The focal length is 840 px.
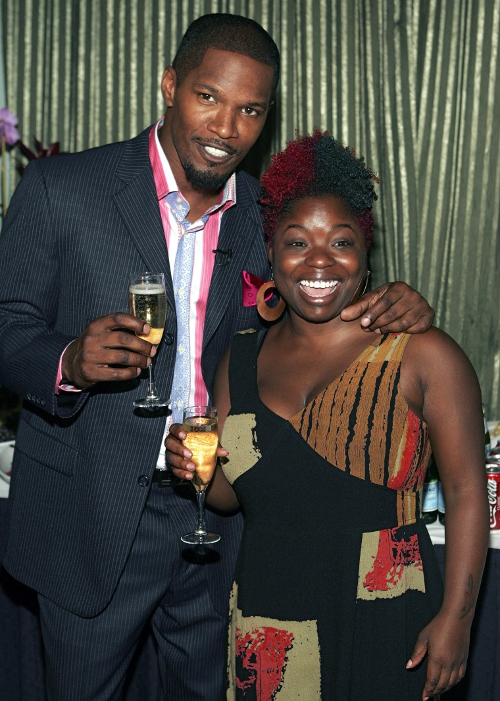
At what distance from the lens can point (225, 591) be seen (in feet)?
7.92

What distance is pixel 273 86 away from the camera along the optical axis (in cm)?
232

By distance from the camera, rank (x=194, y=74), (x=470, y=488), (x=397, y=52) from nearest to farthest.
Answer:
(x=470, y=488)
(x=194, y=74)
(x=397, y=52)

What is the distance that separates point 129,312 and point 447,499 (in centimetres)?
90

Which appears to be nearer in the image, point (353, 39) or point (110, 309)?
point (110, 309)

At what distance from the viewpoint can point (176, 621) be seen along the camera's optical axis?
243cm

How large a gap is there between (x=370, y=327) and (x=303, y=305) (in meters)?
0.18

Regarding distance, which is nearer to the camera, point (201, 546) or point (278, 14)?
point (201, 546)

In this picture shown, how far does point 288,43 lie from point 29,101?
1336 millimetres

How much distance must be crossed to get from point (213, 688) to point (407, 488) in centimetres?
99

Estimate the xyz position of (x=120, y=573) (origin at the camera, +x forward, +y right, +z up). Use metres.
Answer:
(2.19, -0.34, -0.58)

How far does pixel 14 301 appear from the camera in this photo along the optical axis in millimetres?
2162

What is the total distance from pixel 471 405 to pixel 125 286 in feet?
3.00

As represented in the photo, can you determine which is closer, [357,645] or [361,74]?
[357,645]

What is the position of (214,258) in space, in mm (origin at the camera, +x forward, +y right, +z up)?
(2350, -99, 258)

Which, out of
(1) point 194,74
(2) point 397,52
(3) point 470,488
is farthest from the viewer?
(2) point 397,52

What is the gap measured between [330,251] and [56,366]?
73cm

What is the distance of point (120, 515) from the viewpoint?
2.17 meters

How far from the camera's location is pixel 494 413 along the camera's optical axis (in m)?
4.02

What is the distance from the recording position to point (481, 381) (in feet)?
13.0

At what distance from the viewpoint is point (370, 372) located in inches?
76.7

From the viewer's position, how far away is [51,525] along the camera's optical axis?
2.25 m

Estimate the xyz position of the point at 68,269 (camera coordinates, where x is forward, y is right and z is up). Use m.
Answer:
(2.17, -0.47, 0.21)
